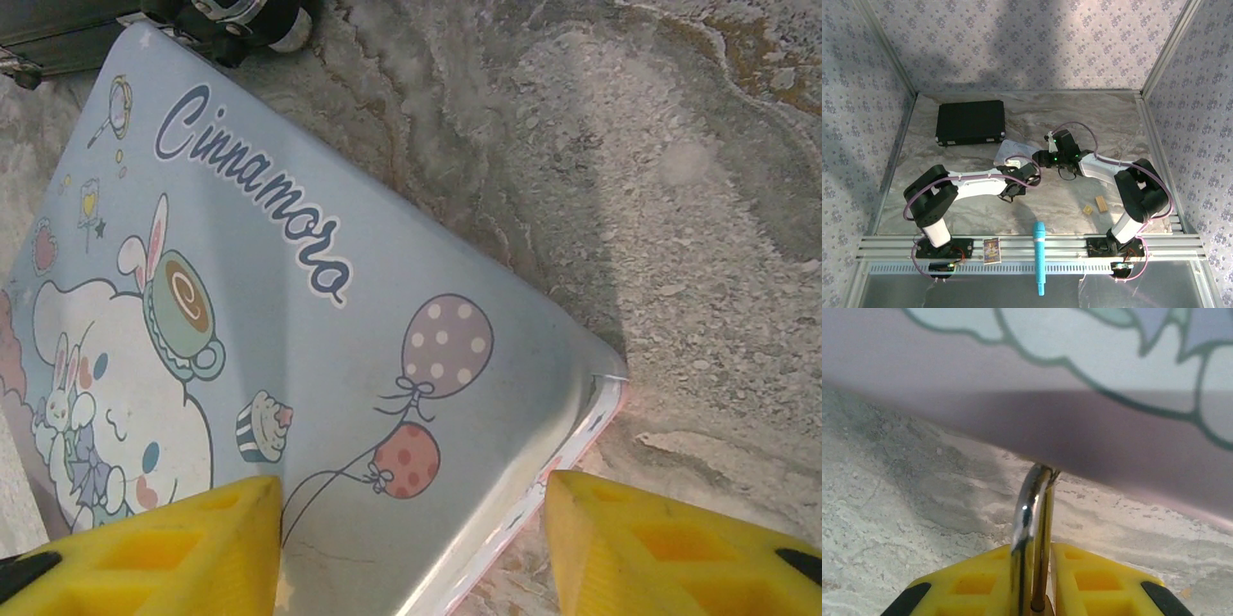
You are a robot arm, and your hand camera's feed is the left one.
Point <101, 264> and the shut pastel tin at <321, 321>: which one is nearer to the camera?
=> The nearer one is the shut pastel tin at <321, 321>.
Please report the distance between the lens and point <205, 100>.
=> The depth is 5.2 inches.
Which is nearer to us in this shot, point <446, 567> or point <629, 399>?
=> It's point <446, 567>.
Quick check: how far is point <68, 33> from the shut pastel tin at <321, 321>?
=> Best guess: 10.2 inches.
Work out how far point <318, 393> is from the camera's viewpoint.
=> Somewhere near 3.9 inches.
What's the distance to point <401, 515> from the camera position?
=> Estimated at 3.4 inches.
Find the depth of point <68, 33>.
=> Somewhere near 9.9 inches.
